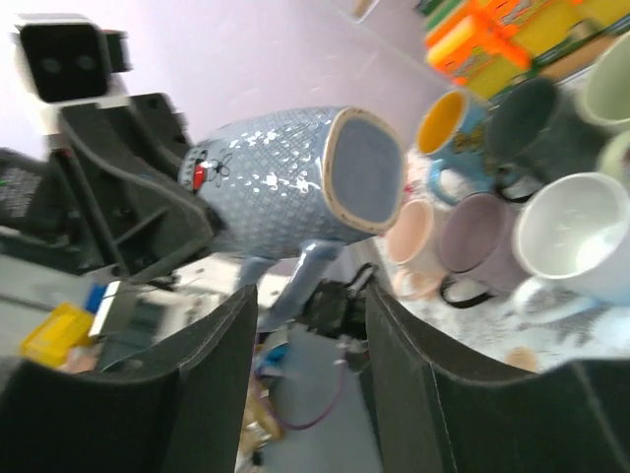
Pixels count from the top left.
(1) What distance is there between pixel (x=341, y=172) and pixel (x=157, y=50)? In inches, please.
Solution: roughly 25.8 inches
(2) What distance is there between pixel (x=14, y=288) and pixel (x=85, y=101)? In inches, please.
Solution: roughly 131.4 inches
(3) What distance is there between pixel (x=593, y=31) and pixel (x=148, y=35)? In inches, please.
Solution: roughly 24.7 inches
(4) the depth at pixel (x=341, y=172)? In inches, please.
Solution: roughly 5.2 inches
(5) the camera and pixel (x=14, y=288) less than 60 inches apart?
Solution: no
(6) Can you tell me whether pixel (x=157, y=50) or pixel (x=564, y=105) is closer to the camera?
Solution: pixel (x=564, y=105)
